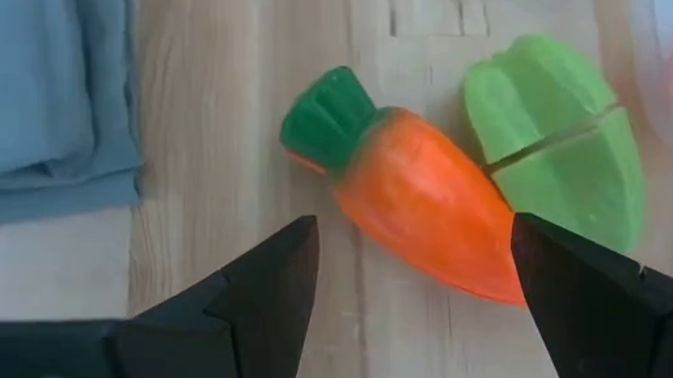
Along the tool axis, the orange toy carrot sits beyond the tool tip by 0.9 centimetres.
